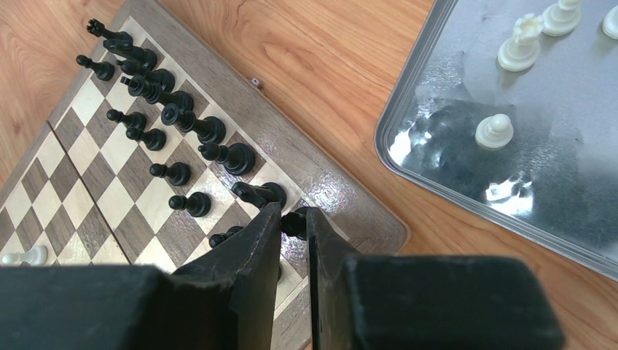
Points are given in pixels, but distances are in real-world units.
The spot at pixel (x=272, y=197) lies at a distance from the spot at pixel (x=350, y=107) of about 75 millimeters.
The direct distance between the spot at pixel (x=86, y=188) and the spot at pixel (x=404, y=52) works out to 251 millimeters.
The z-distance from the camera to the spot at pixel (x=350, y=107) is 192 millimeters.
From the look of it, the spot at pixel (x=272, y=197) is 165 millimeters from the camera.
